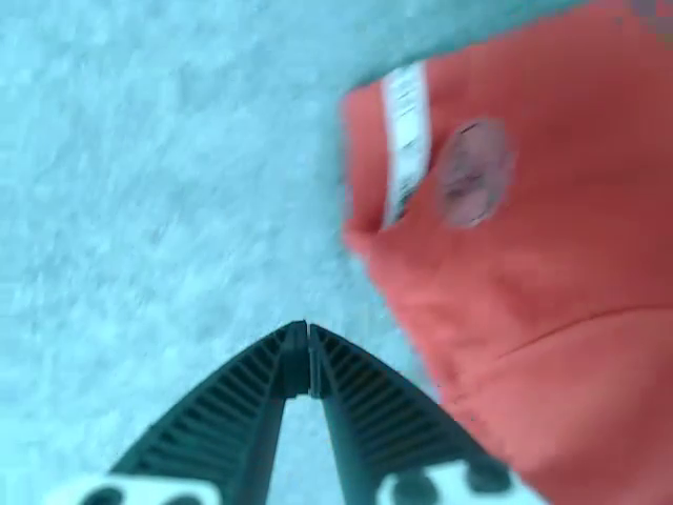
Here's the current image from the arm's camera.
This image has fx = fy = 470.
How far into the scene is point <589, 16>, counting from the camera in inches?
6

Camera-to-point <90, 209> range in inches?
8

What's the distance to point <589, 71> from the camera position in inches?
6

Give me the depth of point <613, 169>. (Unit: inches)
7

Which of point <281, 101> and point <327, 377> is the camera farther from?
point <281, 101>

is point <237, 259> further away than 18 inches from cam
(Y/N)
N

